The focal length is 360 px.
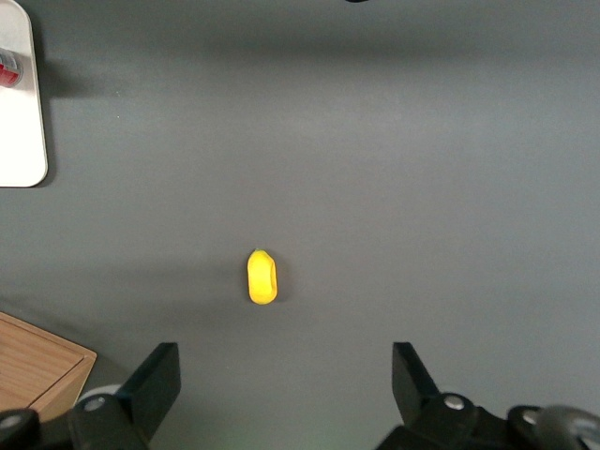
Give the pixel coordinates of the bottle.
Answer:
[7, 67]

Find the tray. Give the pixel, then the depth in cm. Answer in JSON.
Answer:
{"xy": [21, 130], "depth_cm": 54.1}

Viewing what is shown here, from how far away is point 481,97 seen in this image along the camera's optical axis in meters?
0.563

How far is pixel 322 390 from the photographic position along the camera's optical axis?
25.35 inches

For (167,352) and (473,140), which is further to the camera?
(473,140)

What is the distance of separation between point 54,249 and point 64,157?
15.0 centimetres

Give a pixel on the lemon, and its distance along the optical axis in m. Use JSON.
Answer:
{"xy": [261, 277], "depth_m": 0.550}

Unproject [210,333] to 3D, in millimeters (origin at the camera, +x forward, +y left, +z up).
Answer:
(615, 160, -184)

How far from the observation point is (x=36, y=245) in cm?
57.7

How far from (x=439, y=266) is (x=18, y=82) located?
0.714 metres

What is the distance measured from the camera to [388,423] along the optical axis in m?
0.662

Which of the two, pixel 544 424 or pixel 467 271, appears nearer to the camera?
pixel 544 424

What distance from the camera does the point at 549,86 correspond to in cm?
56.4

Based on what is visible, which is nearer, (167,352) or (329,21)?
(167,352)

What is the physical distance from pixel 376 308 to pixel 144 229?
40.6cm

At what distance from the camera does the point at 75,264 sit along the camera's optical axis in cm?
58.5

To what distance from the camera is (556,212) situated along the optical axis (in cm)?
60.1

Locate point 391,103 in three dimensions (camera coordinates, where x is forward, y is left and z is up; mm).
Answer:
(559, -135, 189)

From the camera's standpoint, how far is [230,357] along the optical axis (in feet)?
2.052

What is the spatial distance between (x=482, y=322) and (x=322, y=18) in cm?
56.7
